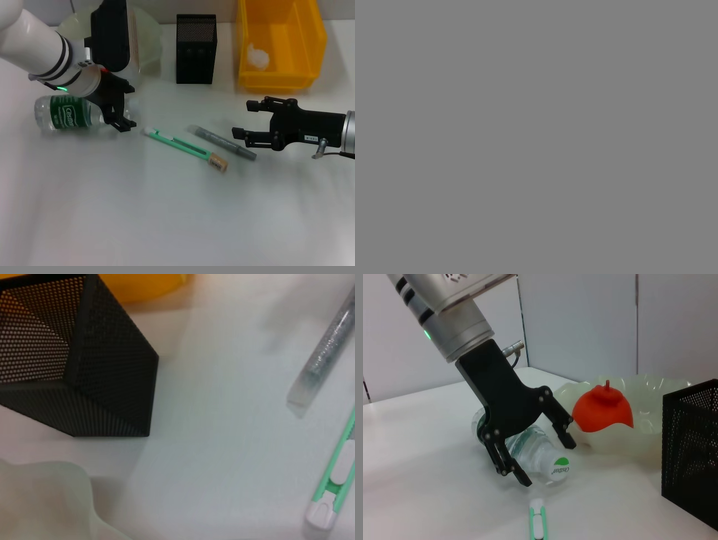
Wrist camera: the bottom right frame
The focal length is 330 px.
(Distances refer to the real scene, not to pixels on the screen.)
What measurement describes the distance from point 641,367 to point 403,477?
0.40 m

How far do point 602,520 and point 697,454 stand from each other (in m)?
0.11

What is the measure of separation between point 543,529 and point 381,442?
1.174 ft

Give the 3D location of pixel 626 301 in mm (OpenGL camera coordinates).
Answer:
(134, 174, -553)

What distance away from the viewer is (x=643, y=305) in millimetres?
526

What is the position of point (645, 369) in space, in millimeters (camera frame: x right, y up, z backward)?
(168, 64, -562)

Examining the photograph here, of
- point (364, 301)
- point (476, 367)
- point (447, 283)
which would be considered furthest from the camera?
point (364, 301)

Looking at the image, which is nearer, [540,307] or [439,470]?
[439,470]

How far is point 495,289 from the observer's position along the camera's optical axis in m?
0.81

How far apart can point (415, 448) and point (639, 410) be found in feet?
1.14

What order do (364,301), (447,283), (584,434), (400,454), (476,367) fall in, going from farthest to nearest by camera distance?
(364,301)
(400,454)
(584,434)
(476,367)
(447,283)

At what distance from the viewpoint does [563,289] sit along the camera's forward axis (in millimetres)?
689

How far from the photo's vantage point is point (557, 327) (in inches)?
29.40

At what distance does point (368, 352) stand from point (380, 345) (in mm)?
27

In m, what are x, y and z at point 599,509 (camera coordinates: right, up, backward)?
(0.055, -0.101, -0.335)

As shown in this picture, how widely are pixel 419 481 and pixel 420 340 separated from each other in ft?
1.48

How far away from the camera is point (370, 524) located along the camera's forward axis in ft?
1.14

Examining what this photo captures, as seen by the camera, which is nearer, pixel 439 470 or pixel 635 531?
pixel 635 531

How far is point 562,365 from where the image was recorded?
77.5cm

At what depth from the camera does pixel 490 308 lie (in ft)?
2.70

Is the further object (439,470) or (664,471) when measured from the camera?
(439,470)

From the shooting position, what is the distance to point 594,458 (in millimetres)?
427

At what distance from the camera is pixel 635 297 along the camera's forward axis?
0.54 metres
